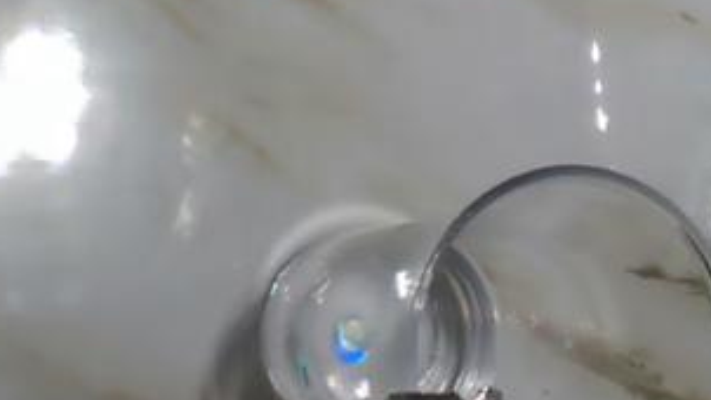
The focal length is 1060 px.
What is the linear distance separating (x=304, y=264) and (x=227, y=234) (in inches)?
1.18

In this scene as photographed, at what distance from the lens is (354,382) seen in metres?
0.373

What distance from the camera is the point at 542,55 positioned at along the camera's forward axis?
0.415 meters

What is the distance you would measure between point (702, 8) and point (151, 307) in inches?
10.11

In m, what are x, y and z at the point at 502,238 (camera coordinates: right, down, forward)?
(0.053, 0.014, 0.397)

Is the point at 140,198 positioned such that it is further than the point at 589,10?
No

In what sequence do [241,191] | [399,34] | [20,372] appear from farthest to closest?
[399,34], [241,191], [20,372]

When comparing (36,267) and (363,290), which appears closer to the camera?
(36,267)

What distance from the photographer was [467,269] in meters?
0.385

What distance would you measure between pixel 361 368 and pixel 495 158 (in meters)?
0.094

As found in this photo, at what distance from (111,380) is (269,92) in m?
0.111

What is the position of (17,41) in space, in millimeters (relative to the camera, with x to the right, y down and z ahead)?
(-109, -51, 333)

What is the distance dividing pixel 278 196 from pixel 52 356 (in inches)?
3.67

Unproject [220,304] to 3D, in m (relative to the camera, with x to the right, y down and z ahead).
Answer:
(-0.045, 0.035, 0.355)

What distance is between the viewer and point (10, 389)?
1.066ft

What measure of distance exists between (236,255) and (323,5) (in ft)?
0.311

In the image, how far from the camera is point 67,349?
1.093ft

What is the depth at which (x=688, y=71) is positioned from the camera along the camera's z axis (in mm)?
443

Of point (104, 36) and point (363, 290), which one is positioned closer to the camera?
point (104, 36)

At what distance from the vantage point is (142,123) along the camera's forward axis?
1.144 ft

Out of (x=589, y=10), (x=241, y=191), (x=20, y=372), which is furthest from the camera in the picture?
(x=589, y=10)

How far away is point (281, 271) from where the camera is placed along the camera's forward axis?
0.365m

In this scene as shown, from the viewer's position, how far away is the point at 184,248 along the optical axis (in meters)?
0.351
